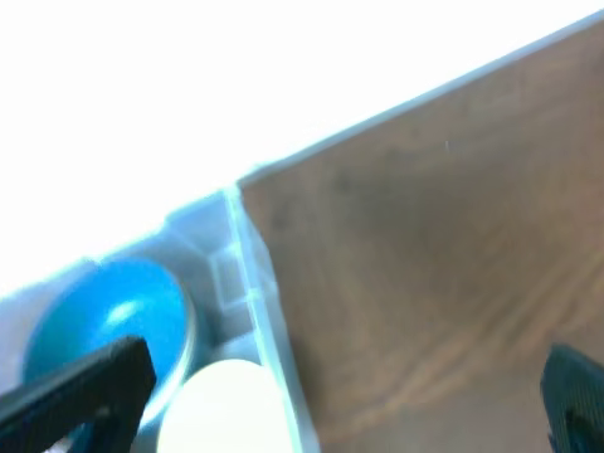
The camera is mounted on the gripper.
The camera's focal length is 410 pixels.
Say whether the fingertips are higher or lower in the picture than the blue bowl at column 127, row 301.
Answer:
lower
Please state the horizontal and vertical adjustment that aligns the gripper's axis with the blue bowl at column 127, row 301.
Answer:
0.239 m to the left and 0.194 m down
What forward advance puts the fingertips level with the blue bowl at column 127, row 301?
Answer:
0.302 m
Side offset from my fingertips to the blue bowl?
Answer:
0.239 m to the left
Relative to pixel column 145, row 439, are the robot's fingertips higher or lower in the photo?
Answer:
higher
